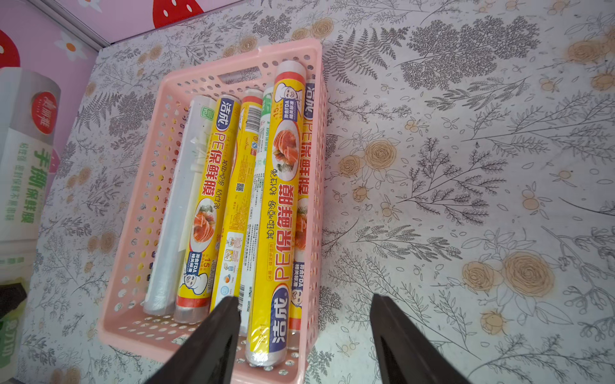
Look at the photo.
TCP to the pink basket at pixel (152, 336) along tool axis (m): 0.083
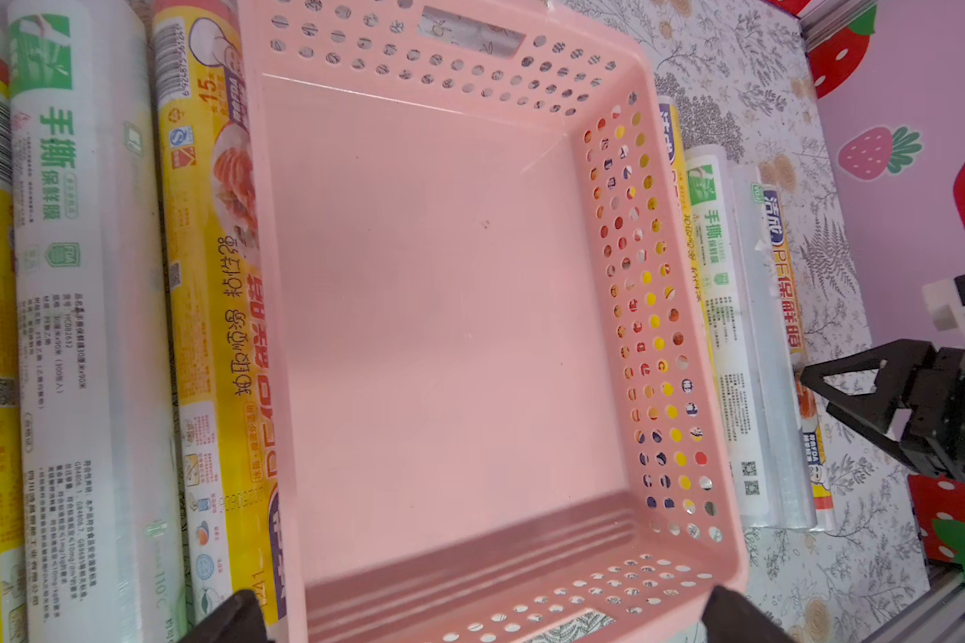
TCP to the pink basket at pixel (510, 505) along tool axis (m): 0.159
